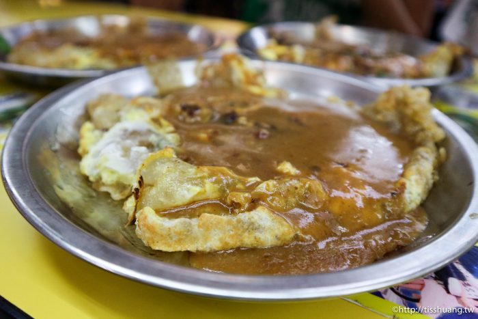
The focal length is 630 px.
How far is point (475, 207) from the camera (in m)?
0.28
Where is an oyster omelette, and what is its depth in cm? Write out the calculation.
Location: (263, 172)
Edges: (80, 156), (433, 183)
Size in the image = √((433 − 80)² + (183 − 156)²) = 354 px
Physical size ≈ 17.2 cm
Distance from the camera = focal length × physical size / size in the image = 630 × 17.2 / 354 = 30.6 cm
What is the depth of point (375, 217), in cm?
29.0
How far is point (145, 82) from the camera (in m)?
0.41
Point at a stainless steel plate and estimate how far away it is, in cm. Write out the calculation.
Location: (358, 38)
Edges: (241, 34), (470, 67)
Size in the image = √((470 − 241)² + (67 − 34)²) = 231 px
Physical size ≈ 21.3 cm
Distance from the camera = focal length × physical size / size in the image = 630 × 21.3 / 231 = 58.1 cm
